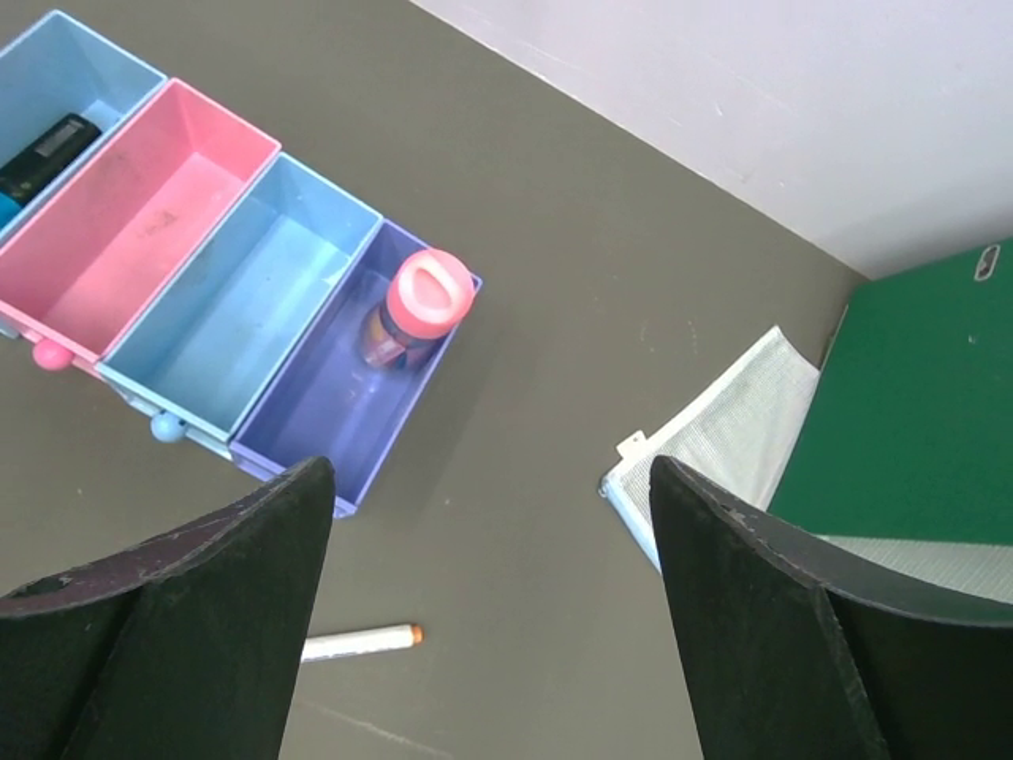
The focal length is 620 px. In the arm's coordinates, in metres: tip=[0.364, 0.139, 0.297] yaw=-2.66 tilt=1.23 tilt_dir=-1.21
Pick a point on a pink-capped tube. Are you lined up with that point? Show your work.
Pink-capped tube: pixel (429, 303)
Where the gripper would land, going straight down: (358, 552)
Offset right in the image ≈ 0.013 m
Offset up in the image ≈ 0.117 m
Image right, in the arm's axes = (cos(yaw), sin(yaw)) = (cos(-2.66), sin(-2.66)) = (-0.886, -0.463)
Image up, in the arm's axes = (-sin(yaw), cos(yaw)) = (0.463, -0.886)
Move = offset right × image right + offset up × image up = 0.013 × (-0.886, -0.463) + 0.117 × (0.463, -0.886) = (0.043, -0.110) m
Target = tip + move = (0.364, 0.139) + (0.043, -0.110) = (0.407, 0.029) m
Distance to move = √(0.043² + (-0.110)²) = 0.118 m
Lined up (within 0.02 m)? 0.118 ≥ 0.02, so no
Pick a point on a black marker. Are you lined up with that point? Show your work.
Black marker: pixel (40, 154)
Where the gripper would land, going straight down: (358, 552)
Offset right in the image ≈ -0.219 m
Offset up in the image ≈ 0.234 m
Image right, in the arm's axes = (cos(yaw), sin(yaw)) = (cos(-2.66), sin(-2.66)) = (-0.886, -0.463)
Image up, in the arm's axes = (-sin(yaw), cos(yaw)) = (0.463, -0.886)
Move = offset right × image right + offset up × image up = -0.219 × (-0.886, -0.463) + 0.234 × (0.463, -0.886) = (0.302, -0.106) m
Target = tip + move = (0.364, 0.139) + (0.302, -0.106) = (0.666, 0.033) m
Distance to move = √(0.302² + (-0.106)²) = 0.320 m
Lined up (within 0.02 m)? 0.320 ≥ 0.02, so no
